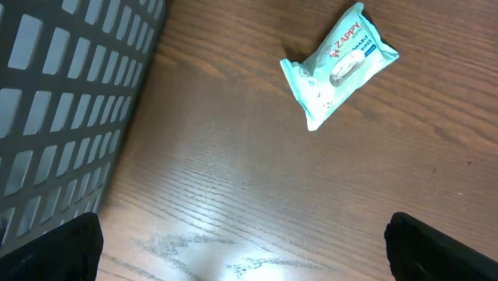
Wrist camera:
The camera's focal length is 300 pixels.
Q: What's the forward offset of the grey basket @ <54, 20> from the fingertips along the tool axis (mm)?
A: 94 mm
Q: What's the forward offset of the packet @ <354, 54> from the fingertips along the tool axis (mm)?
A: 228 mm
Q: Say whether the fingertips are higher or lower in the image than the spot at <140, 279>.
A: higher
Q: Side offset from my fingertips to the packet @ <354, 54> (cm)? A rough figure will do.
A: 11 cm to the right
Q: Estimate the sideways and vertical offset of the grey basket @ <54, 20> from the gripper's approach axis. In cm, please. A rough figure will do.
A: 10 cm to the left; 5 cm up
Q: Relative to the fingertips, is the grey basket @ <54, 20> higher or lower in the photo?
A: higher
